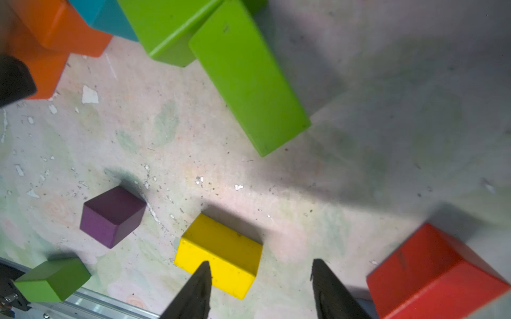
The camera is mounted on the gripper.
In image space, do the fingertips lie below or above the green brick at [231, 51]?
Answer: below
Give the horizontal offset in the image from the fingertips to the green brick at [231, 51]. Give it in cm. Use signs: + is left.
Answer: +1.2
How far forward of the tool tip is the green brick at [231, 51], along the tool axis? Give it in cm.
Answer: 2.9
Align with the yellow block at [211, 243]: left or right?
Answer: left
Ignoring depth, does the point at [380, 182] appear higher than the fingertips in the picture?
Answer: yes
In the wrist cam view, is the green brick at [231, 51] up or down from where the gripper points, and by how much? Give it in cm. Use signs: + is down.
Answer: -9.4
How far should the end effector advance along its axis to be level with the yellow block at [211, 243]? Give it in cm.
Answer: 2.9
